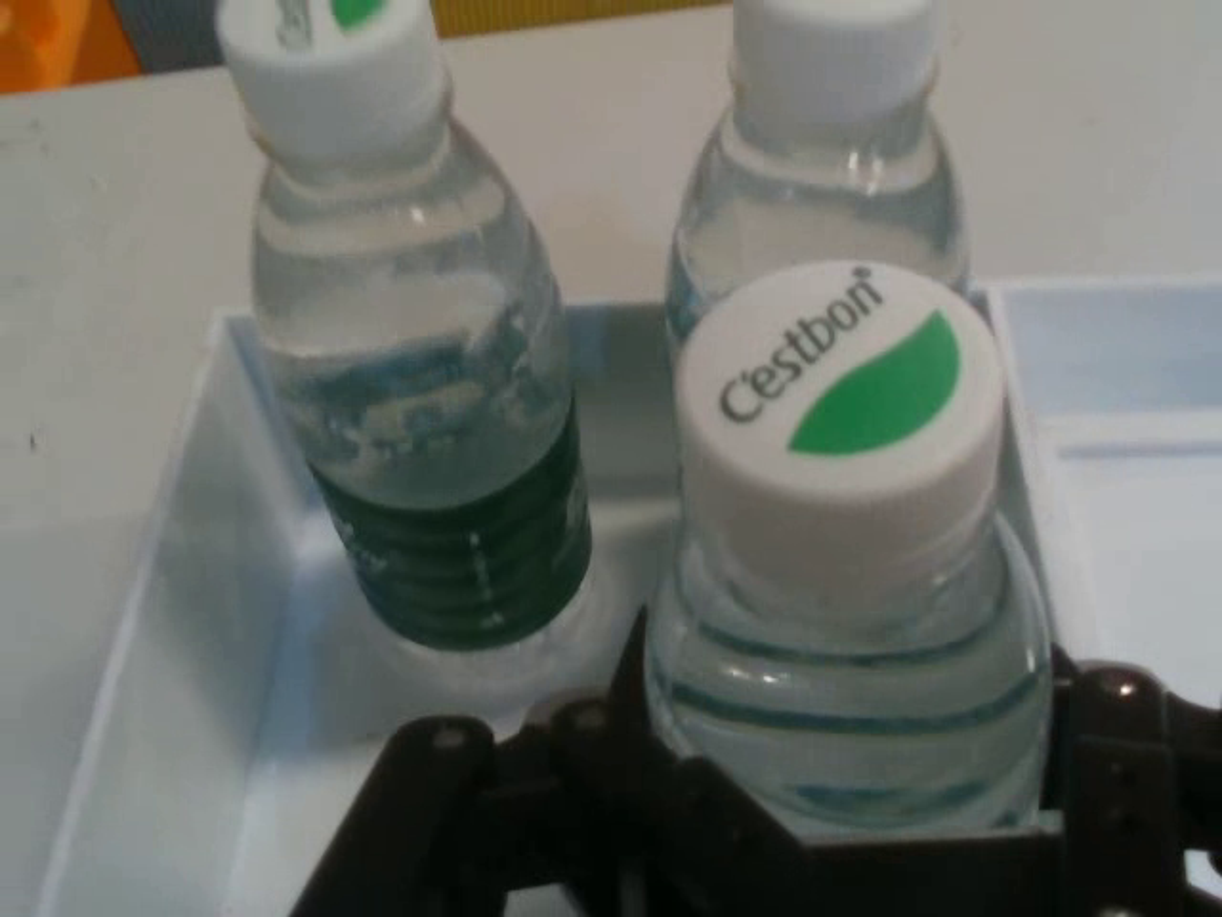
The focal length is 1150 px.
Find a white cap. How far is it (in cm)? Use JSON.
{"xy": [337, 77], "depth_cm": 17.5}
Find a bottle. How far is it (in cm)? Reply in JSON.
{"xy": [825, 167], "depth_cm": 19.4}
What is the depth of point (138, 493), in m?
0.364
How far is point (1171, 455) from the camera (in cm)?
25.6
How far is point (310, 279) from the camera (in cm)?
20.3
